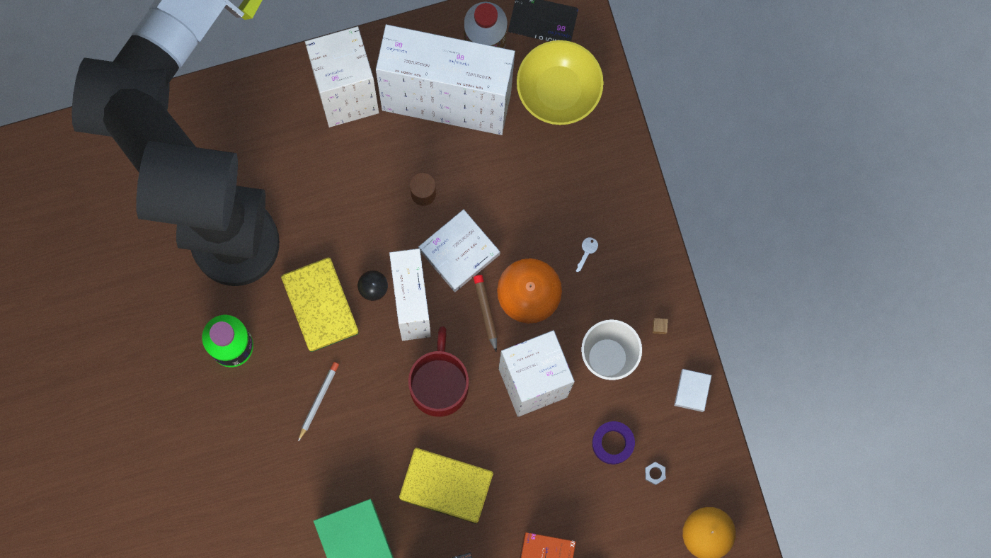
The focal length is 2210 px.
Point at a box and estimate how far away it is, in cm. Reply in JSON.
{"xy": [459, 251], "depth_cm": 289.8}
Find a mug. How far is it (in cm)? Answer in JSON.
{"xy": [439, 381], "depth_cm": 289.5}
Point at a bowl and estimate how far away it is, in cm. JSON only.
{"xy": [560, 82], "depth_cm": 296.0}
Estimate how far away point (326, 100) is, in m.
2.806
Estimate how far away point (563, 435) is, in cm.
289.1
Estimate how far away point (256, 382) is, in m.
2.895
